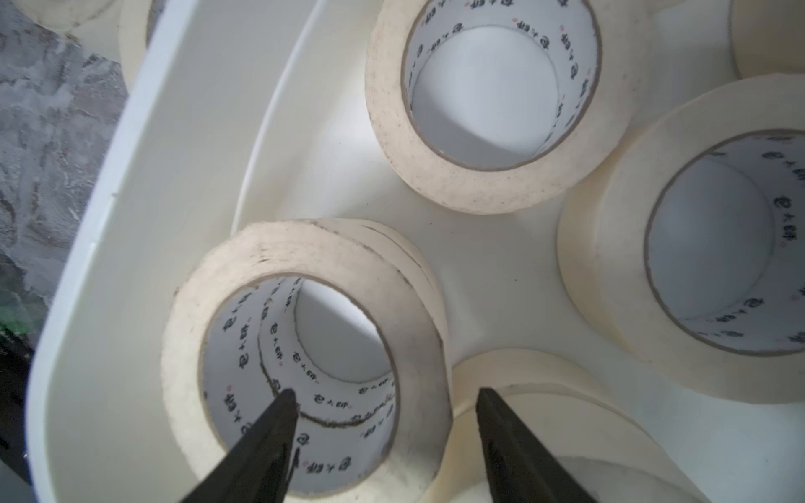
Q: Imagine someone sliding the shallow off-white plastic storage box at [244, 138] over to the roll at [373, 426]. Right or left, in the image?
A: Right.
Q: quick one: in the image, would the roll at [373, 426] go down or up to get to the shallow off-white plastic storage box at [244, 138]?
A: Up.
